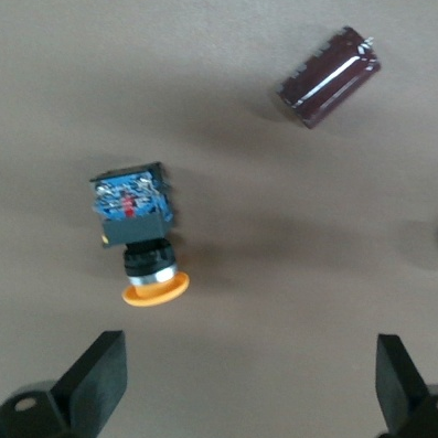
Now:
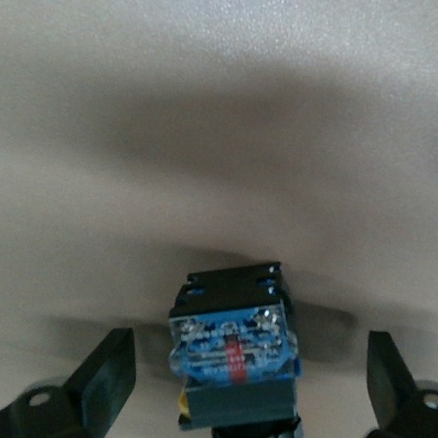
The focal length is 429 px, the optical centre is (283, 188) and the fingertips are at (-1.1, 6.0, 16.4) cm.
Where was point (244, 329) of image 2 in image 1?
[129, 186]
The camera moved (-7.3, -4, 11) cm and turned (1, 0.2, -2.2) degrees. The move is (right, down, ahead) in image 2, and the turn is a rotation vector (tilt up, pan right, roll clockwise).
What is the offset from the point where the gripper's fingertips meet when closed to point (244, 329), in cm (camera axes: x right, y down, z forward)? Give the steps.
In image 1: (129, 186)
Lens distortion: small
With the camera's turn undone = (129, 186) rotated by (-1, -0.2, 2.2) degrees = (127, 188)
Parallax in y = 188 − 329 = -141 px
Pixels from centre = 188 − 188 = 0 px
Depth = (focal length × move down − pixels from centre × move ahead) ÷ parallax = (429 × (-4) − 0 × 11) ÷ (-141) = (-1716 − 0) ÷ (-141) = -1716 ÷ (-141) = 12.2 cm
Right of the camera = (x − centre x) × depth ÷ focal length = (244 − 283) × 12.2 ÷ 429 = -1.1 cm
Down from the camera = (y − centre y) × depth ÷ focal length = (329 − 188) × 12.2 ÷ 429 = 4.0 cm
Offset = (right, down, depth) − fingertips = (-1.1, 4.0, 12.2) − (-1.1, 6.0, 16.4) = (0.0, -2.0, -4.2) cm
Between the fingers? no
